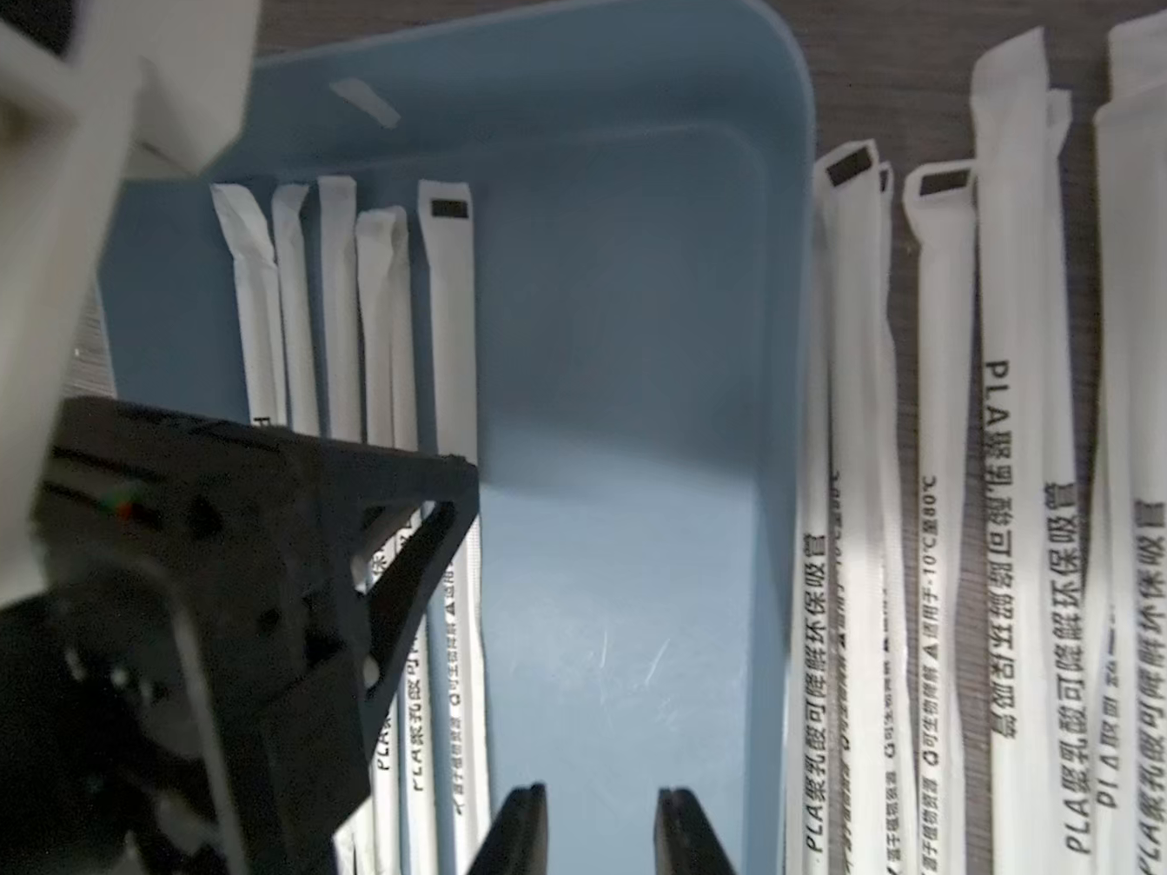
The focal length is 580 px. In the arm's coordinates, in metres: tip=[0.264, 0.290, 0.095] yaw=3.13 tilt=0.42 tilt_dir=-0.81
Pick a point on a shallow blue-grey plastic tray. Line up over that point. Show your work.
Shallow blue-grey plastic tray: pixel (621, 118)
Going straight down, the gripper lands at: (704, 620)
Gap right in the picture ~ -0.023 m
Gap up in the picture ~ 0.125 m
Picture right, in the arm's axes = (cos(yaw), sin(yaw)) = (cos(3.13), sin(3.13)) = (-1.000, 0.012)
Picture up, in the arm's axes = (-sin(yaw), cos(yaw)) = (-0.012, -1.000)
Move = gap right * picture right + gap up * picture up = -0.023 * (-1.000, 0.012) + 0.125 * (-0.012, -1.000) = (0.021, -0.125) m
Goal = tip + move = (0.264, 0.290) + (0.021, -0.125) = (0.285, 0.165) m
Distance to move = sqrt(0.021**2 + (-0.125)**2) = 0.127 m
Lined up to begin with (within 0.02 m)? 0.127 >= 0.02, so no
